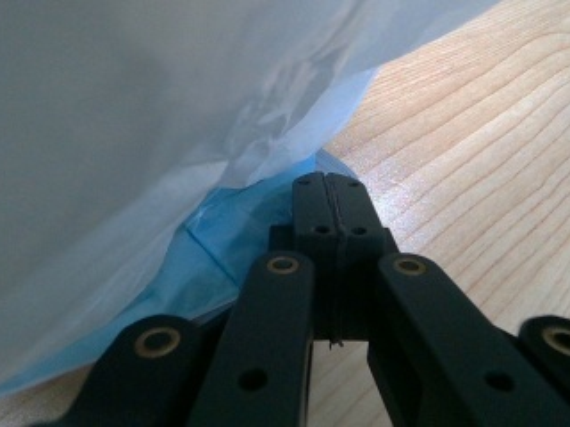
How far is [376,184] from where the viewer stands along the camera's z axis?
141mm

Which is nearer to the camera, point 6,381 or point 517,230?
point 6,381

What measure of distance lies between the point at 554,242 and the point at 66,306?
156mm

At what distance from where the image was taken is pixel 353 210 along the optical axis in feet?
0.30

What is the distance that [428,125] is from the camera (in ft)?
0.53

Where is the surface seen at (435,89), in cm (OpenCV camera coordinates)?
(7.0, -5.7, 17.5)

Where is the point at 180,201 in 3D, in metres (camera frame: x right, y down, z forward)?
(-0.027, -0.003, 0.101)

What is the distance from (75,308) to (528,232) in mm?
146

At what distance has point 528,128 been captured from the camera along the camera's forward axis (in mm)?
170

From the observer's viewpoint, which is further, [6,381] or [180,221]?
[180,221]

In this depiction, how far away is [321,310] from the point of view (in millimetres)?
86

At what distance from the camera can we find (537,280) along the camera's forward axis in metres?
0.13

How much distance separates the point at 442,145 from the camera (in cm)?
15.6

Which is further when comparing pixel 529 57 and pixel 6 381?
pixel 529 57

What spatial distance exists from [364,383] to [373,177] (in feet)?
0.24

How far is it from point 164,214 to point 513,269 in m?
0.11

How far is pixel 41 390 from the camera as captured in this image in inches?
3.28
